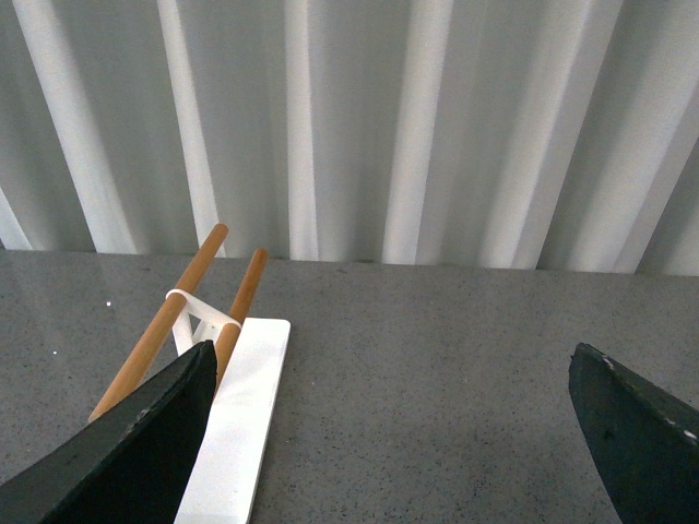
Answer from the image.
In the wrist camera, up or down from the end effector centerline, how far is the white tray at column 240, row 426? -> 0.257 m down relative to the gripper axis.
Does the TCP fall short of the white tray at column 240, row 426 after 0.13 m along its heading? (yes/no) -> yes
left or right to line up w/ the white tray at column 240, row 426? -> Left, I think.
